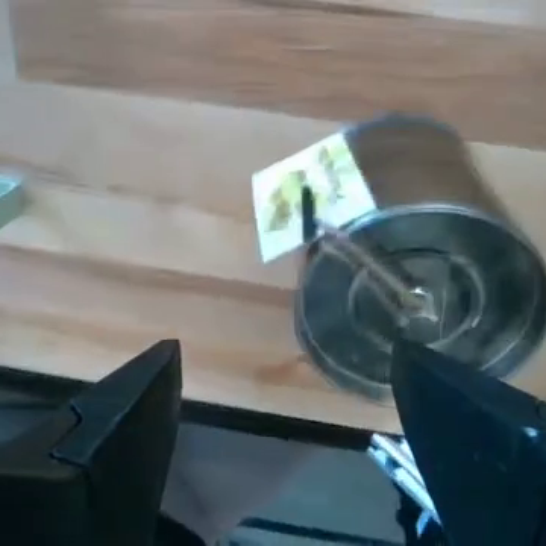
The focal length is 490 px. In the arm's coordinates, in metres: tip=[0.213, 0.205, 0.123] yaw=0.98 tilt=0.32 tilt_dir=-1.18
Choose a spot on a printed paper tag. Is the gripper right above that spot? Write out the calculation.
Printed paper tag: at (322, 167)
Going straight down, the gripper lands at: (313, 240)
Gap right in the image: about 0.001 m
Gap up in the image: about 0.010 m
Image right, in the arm's axes = (cos(yaw), sin(yaw)) = (cos(0.98), sin(0.98)) = (0.557, 0.830)
Image up, in the arm's axes = (-sin(yaw), cos(yaw)) = (-0.830, 0.557)
Move = gap right * image right + gap up * image up = 0.001 * (0.557, 0.830) + 0.010 * (-0.830, 0.557) = (-0.008, 0.006) m
Goal = tip + move = (0.213, 0.205) + (-0.008, 0.006) = (0.205, 0.211) m
Length of the move = sqrt((-0.008)^2 + 0.006^2) = 0.010 m
Lined up (within 0.02 m)? 0.010 < 0.02, so yes
